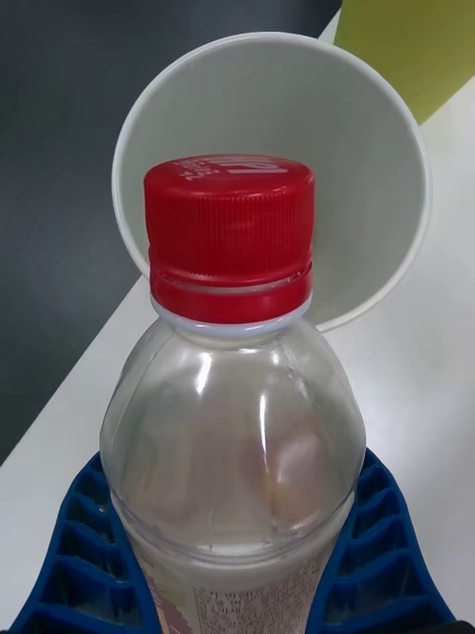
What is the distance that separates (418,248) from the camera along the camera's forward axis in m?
0.247

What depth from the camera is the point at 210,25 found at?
110.6 centimetres

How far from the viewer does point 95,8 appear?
1167mm

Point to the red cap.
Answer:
[231,233]

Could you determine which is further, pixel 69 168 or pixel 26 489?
pixel 69 168

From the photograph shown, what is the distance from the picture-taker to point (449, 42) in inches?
13.55

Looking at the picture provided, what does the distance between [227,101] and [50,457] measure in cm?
41.6

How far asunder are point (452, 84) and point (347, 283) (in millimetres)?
270

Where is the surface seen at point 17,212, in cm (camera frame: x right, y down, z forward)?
(-60.6, -29.5, 106.9)

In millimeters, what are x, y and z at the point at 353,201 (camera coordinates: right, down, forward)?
(106, -106, 350)

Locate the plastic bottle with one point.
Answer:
(233, 396)

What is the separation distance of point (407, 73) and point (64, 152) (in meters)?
0.981

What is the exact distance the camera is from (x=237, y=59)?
0.893ft

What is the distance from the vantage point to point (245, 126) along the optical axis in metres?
0.346

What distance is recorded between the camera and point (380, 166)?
296 millimetres

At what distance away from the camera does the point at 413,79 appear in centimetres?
40.0

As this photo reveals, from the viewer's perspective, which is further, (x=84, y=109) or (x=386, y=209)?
(x=84, y=109)

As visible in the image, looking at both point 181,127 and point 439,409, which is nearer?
point 181,127

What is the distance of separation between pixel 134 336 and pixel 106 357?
0.133ft
